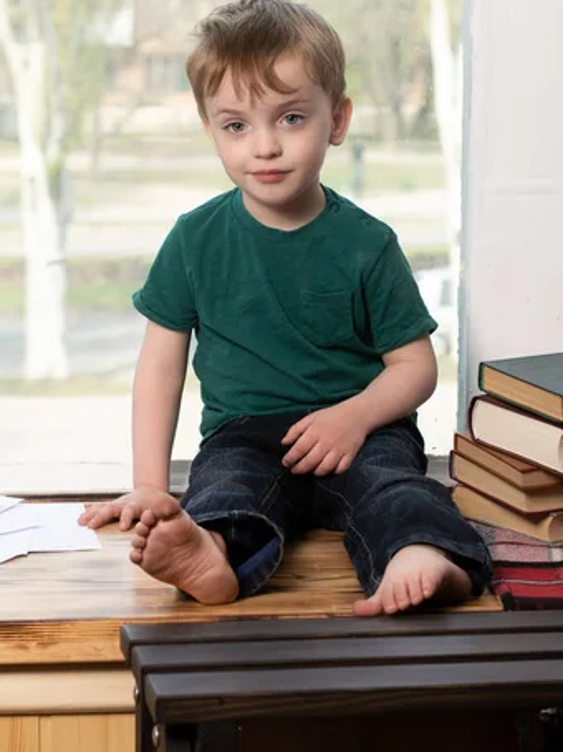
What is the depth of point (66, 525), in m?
2.02
